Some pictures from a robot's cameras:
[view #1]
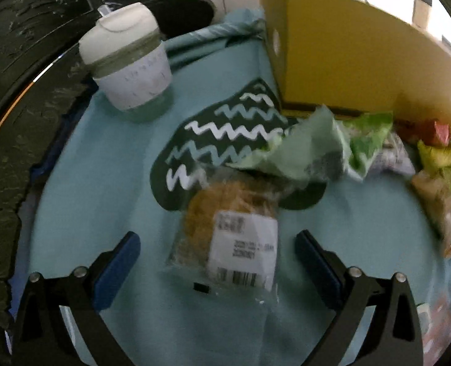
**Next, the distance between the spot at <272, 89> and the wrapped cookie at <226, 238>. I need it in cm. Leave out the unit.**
16.3

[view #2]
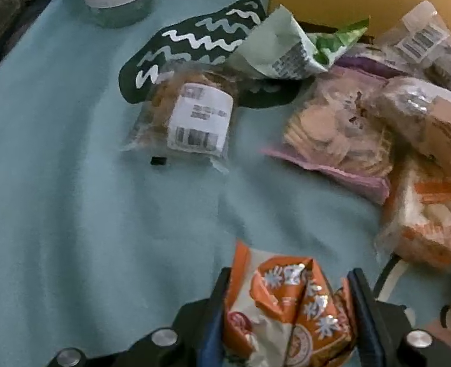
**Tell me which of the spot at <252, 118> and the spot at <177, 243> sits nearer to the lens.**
spot at <177, 243>

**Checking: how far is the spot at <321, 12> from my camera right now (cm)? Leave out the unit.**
23.8

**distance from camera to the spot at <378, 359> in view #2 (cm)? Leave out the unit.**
6.6

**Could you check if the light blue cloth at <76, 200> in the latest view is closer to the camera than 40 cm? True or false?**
true

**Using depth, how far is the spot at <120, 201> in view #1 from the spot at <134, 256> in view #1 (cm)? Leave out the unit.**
6.2

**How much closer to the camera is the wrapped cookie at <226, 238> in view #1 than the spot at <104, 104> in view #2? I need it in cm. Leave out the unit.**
13.9

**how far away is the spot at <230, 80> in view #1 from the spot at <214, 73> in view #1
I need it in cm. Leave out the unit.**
2.7

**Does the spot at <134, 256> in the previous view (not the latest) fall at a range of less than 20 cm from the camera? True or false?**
true

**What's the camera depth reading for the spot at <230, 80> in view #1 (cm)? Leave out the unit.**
20.0

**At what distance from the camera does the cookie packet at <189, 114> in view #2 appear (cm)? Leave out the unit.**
19.1

